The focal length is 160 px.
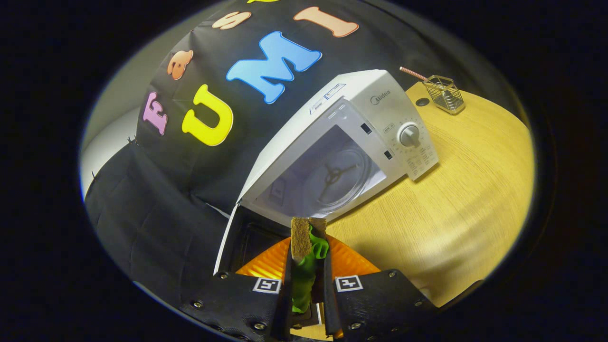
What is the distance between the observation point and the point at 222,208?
3.359 feet

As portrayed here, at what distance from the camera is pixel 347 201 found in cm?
33.9

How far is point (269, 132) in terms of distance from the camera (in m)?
0.691

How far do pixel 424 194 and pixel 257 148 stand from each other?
72.9 cm

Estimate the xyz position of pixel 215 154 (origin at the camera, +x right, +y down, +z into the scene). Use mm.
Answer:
(-523, -145, 764)

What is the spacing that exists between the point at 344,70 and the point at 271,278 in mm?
716

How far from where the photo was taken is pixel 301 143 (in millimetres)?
240

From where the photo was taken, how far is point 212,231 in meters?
0.851

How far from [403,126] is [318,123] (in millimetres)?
129

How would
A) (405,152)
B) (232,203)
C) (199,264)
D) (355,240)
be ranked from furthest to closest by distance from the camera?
(232,203), (199,264), (355,240), (405,152)

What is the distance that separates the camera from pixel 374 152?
0.846 feet

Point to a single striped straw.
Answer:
[412,73]

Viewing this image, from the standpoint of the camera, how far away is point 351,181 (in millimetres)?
355

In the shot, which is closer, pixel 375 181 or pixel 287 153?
pixel 287 153

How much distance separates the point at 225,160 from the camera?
78.6 centimetres

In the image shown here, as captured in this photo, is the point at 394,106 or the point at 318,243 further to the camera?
the point at 394,106

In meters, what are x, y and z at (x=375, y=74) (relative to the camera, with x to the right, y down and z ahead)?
(0.087, -0.151, 0.144)

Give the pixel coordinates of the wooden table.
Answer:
[456,199]

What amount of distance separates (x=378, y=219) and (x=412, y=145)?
0.186 metres
